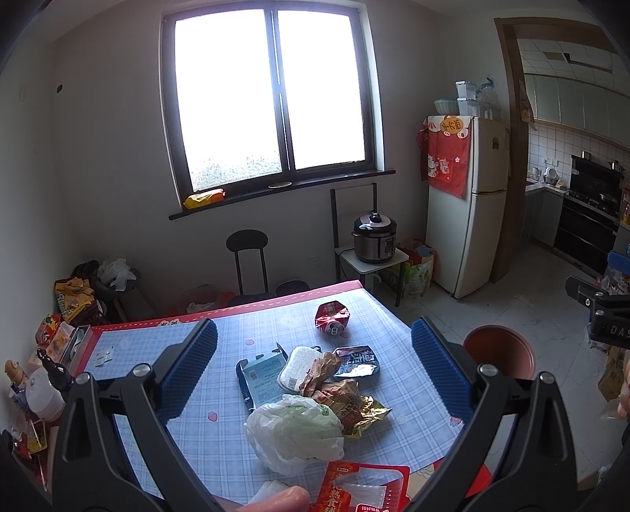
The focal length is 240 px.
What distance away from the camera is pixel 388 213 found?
1.817 meters

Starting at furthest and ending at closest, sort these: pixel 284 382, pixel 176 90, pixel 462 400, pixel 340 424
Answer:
1. pixel 176 90
2. pixel 284 382
3. pixel 340 424
4. pixel 462 400

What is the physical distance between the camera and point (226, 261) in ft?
4.884

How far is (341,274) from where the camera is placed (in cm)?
181.5

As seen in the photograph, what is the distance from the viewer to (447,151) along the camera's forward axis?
4.535ft

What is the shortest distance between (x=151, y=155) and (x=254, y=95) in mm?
737

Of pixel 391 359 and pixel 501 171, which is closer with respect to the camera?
pixel 391 359

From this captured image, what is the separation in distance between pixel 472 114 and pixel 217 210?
5.651ft

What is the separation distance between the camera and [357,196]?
5.458 feet

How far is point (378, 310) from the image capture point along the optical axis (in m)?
0.688

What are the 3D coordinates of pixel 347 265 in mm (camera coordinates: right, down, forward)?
(214, 87, 1621)

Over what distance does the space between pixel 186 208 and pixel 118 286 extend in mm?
616

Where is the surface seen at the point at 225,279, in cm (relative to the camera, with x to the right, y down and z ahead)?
(-59.9, 18.0, 152.8)

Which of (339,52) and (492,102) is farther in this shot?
(339,52)

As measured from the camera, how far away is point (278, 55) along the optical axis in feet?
3.860

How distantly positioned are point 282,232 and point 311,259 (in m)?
0.301

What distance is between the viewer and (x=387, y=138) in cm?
157.3
